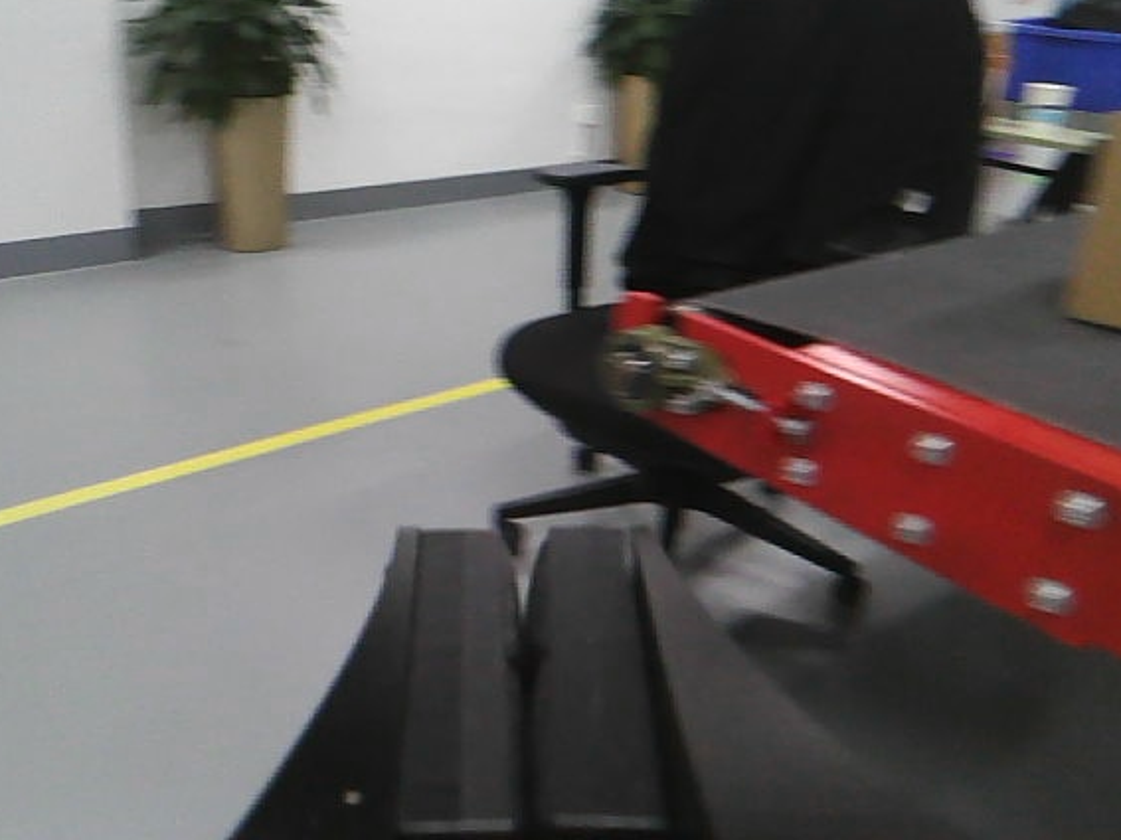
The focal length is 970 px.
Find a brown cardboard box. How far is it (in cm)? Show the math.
Pixel: (1112, 246)
Edges: (1110, 129), (1110, 329)
Apparent size = 329 - 129 = 200 px
Physical size ~ 16.5 cm
Distance = focal length * physical size / apparent size = 970 * 16.5 / 200 = 80.0 cm
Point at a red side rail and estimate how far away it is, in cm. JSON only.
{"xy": [918, 463], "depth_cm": 63.2}
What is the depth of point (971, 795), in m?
1.302
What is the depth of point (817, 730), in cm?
8.2
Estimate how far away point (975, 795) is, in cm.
130.2
